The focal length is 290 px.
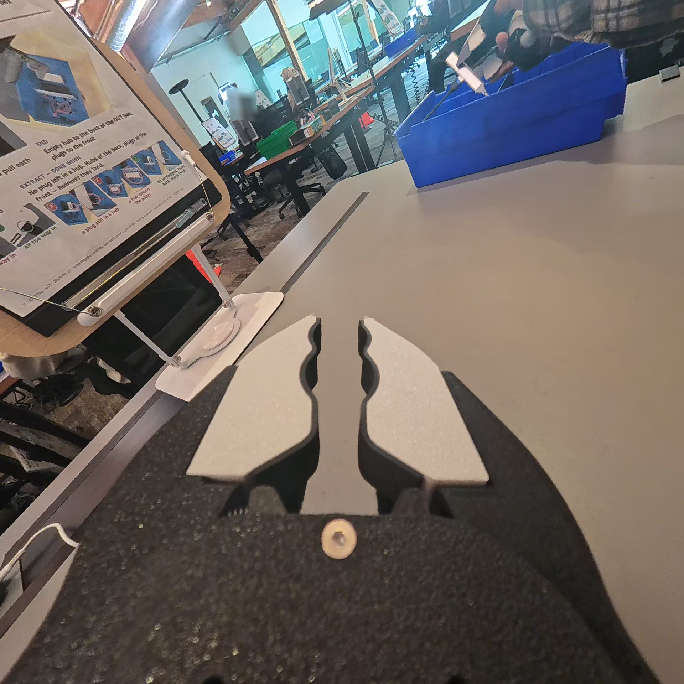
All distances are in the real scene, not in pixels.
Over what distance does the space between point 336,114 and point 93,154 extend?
2525 millimetres

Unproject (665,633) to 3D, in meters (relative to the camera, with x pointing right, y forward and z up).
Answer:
(0.137, 0.122, -0.124)

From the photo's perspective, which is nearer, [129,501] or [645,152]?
[129,501]

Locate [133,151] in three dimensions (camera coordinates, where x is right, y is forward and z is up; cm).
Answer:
(-25.7, 35.4, 23.4)

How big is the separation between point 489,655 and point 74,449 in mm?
1899

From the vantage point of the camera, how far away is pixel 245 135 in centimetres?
375.3

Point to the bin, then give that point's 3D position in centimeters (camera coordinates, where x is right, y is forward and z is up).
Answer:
[518,122], at (24.9, 40.5, 31.0)

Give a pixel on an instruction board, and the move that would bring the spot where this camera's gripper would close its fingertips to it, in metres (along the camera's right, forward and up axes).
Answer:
(92, 166), offset (-0.280, 0.180, 0.188)

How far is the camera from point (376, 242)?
476 millimetres

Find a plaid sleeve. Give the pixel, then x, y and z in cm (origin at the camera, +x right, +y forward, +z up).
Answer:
[610,22], at (26.9, 28.7, 32.0)

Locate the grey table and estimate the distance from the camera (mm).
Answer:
[518, 296], 274 mm

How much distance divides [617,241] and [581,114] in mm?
235

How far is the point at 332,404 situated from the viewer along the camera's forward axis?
11.28 inches

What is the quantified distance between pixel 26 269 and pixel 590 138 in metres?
0.688

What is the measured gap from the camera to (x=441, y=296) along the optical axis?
1.054 ft

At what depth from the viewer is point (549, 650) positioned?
0.039 meters

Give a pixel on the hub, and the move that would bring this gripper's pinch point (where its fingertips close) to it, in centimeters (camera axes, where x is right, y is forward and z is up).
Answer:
(464, 72), offset (20.0, 32.3, 42.8)

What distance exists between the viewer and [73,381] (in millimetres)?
2794

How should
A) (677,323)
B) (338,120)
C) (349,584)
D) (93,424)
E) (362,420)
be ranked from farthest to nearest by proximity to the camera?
(338,120), (93,424), (677,323), (362,420), (349,584)

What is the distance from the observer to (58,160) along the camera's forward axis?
304mm

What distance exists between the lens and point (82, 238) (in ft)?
1.028

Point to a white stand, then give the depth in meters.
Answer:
(223, 354), 0.441 meters

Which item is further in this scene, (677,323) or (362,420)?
(677,323)
